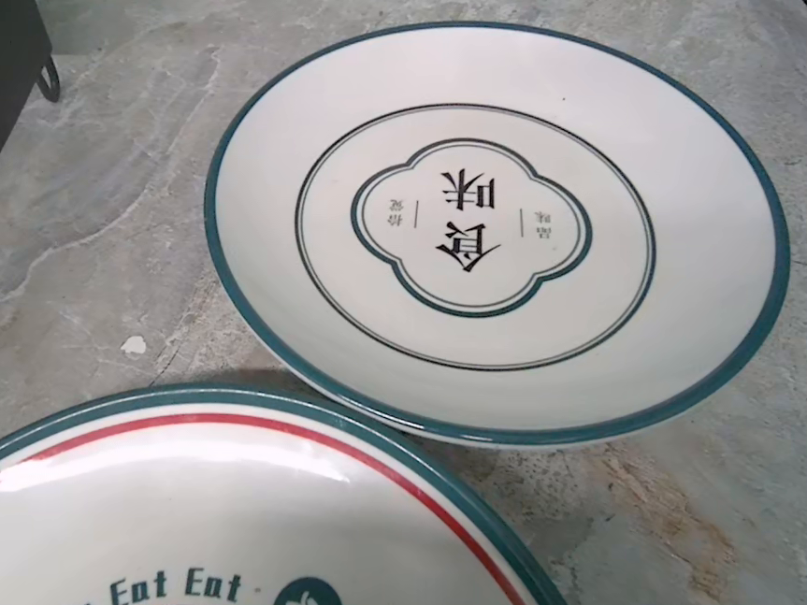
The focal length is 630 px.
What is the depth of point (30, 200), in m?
0.262
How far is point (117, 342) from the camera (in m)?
0.218
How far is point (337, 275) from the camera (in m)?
0.235
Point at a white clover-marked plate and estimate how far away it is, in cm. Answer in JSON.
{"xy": [499, 244], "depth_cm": 24.2}
